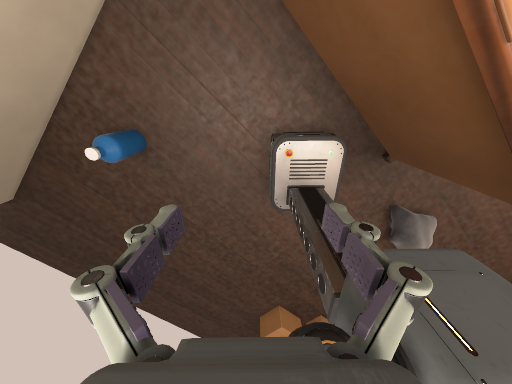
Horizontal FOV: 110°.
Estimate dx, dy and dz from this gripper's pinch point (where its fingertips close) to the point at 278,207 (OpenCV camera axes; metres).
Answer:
(0.144, 0.080, 1.006)

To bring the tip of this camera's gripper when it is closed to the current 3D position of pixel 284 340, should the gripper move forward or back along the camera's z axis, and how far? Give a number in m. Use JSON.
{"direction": "back", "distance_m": 0.091}

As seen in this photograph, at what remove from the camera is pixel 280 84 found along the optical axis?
1068 millimetres

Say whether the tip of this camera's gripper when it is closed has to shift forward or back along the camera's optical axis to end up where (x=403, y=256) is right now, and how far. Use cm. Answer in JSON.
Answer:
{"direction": "forward", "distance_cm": 19.7}

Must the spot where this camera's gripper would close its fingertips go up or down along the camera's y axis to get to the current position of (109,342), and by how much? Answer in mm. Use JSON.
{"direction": "down", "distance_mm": 33}

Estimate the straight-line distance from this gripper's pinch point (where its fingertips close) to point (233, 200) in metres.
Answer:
1.27

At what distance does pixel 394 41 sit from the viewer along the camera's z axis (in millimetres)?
534

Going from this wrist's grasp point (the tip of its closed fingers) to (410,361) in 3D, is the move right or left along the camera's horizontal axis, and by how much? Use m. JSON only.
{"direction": "right", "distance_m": 0.183}

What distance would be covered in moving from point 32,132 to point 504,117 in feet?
6.71

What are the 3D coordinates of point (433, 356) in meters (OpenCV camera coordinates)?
(0.200, 0.186, 0.204)

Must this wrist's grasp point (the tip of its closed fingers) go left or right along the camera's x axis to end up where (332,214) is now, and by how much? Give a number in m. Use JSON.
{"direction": "right", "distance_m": 0.054}

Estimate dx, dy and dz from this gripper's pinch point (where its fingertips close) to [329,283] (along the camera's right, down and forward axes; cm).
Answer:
(20.5, 23.5, 36.2)

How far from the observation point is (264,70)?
103.7 cm

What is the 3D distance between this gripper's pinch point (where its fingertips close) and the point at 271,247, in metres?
1.55

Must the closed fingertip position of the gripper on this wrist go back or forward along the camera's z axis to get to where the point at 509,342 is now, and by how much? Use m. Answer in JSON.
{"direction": "forward", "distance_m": 0.074}

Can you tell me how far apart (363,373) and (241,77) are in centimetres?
123.8

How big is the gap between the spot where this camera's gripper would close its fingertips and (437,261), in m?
0.39

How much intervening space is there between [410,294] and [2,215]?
250.1cm

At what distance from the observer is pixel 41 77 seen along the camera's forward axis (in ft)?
3.03

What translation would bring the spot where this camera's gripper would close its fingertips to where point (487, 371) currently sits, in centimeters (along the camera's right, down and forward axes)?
(24.5, 17.0, 5.1)
